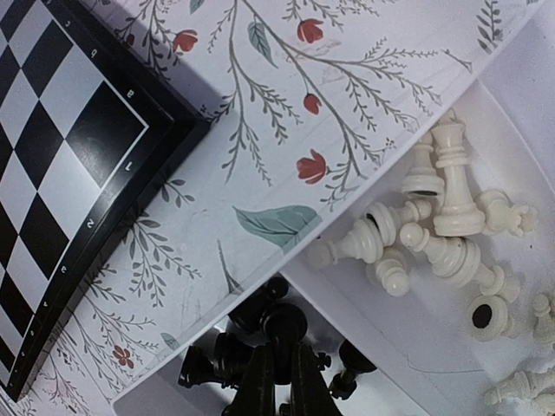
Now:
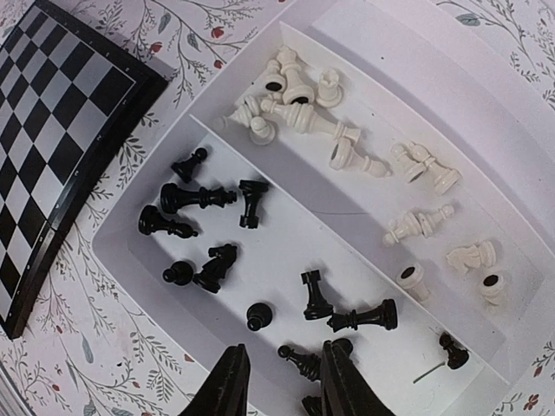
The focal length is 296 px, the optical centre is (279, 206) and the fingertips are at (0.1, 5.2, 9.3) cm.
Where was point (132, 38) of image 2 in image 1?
[141, 16]
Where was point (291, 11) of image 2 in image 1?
[496, 65]
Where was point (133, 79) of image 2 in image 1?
[143, 120]
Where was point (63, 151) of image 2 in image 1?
[37, 223]
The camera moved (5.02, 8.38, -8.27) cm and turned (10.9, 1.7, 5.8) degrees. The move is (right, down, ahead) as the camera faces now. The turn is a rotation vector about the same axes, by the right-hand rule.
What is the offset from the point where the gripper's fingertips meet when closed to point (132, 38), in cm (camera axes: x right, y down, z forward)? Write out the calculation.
In image 1: (141, 16)
Lens distortion: too large to triangulate
Depth by eye ≈ 20.6 cm
Right of the camera ≈ -12.7 cm
Down from the camera ≈ -14.5 cm
Offset = (right, down, depth) - fingertips = (-12.7, -14.5, 20.6) - (0.1, 5.2, 9.3) = (-12.8, -19.7, 11.3) cm
Would the fingertips close on that exact spot? no
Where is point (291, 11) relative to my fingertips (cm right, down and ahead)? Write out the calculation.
In image 1: (496, 65)
Lens distortion: too large to triangulate
Depth by eye ≈ 15.8 cm
Right of the camera ≈ 0.8 cm
Down from the camera ≈ -12.2 cm
Offset = (right, down, depth) - fingertips = (0.8, -12.2, 15.8) - (0.1, 5.2, 9.3) = (0.7, -17.4, 6.5) cm
Would the fingertips close on that exact spot? no
